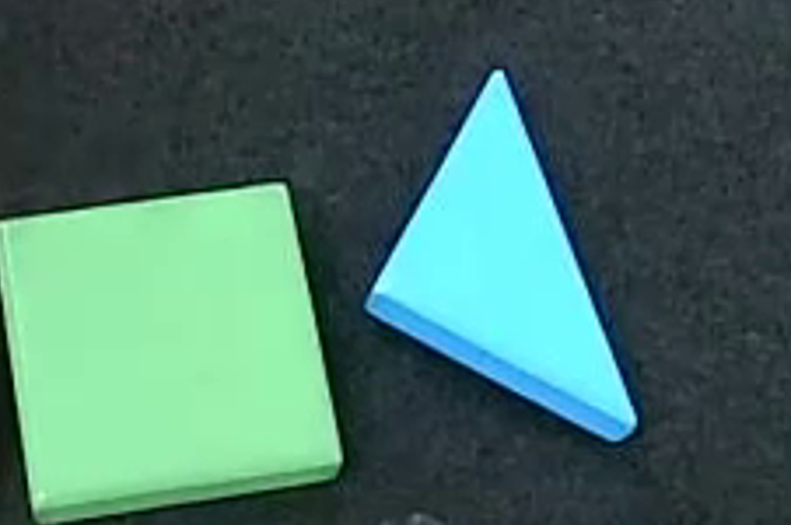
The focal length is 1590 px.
1. What gripper opening do I need for the green square @ (169, 379)?
Approximately 3.5 cm.
